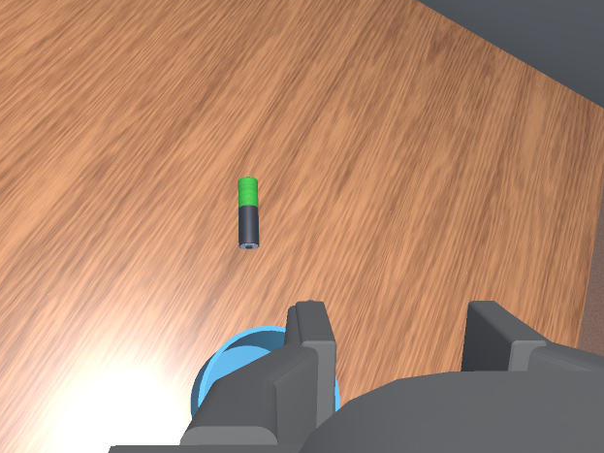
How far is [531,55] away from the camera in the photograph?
23.27 inches

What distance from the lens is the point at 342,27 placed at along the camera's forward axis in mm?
534

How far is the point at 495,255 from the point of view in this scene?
0.474 m

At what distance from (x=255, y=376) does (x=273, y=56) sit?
457 millimetres

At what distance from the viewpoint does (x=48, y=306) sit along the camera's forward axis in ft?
1.098

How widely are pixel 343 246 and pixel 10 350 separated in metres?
0.289

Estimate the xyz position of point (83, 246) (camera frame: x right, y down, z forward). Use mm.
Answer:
(-182, 17, 358)

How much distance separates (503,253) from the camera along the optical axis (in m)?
0.478

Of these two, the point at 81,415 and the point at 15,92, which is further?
the point at 15,92

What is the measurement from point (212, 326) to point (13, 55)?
0.317m

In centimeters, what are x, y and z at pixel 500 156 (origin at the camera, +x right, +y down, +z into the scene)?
(22.9, -8.1, 52.8)

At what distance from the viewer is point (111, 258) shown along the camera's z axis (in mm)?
361

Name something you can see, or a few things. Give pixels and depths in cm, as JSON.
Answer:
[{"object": "battery", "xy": [248, 213], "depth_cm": 39.2}]

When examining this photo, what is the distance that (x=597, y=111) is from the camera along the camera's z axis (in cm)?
60.6

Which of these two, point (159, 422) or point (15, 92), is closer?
point (159, 422)

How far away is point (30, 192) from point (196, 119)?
0.536 feet

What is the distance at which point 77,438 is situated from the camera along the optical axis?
31.0 centimetres
